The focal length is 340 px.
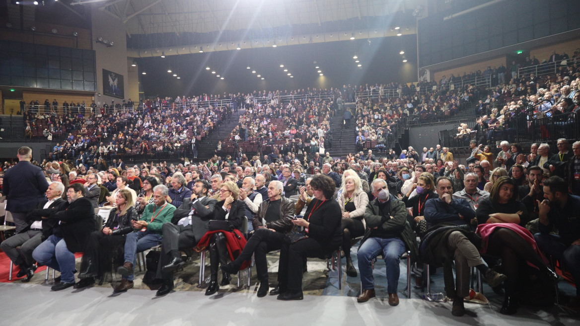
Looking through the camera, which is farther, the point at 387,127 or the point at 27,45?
the point at 27,45

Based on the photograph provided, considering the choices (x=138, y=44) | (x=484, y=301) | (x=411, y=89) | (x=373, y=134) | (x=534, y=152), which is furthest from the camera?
(x=138, y=44)

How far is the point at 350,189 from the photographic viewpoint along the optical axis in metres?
4.52

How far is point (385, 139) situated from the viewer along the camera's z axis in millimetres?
15414

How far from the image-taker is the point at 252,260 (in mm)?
4645

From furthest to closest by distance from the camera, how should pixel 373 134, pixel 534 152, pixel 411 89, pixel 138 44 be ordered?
pixel 138 44, pixel 411 89, pixel 373 134, pixel 534 152

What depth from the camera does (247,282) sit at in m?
4.16

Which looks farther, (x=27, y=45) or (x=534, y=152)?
(x=27, y=45)

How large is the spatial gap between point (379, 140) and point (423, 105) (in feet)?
12.0

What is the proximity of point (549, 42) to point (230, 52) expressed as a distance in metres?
20.6

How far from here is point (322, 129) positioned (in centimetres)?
1689

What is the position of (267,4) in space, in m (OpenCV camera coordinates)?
(-1.52, -10.89, 23.59)

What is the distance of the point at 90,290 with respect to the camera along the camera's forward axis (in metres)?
4.11

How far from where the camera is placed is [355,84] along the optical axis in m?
27.5

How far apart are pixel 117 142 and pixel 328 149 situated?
470 inches

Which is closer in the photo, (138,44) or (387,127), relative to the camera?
(387,127)

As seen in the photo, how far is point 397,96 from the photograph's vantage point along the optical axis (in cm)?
2003

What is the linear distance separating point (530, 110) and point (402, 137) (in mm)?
7691

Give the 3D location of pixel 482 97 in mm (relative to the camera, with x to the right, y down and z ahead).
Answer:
(8949, -3029, 15891)

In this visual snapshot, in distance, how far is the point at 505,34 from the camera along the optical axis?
18203 millimetres

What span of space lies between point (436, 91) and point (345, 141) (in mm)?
6043

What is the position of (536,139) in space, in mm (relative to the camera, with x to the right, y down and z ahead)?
(5914, -555, 8234)

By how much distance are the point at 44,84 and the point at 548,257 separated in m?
29.3
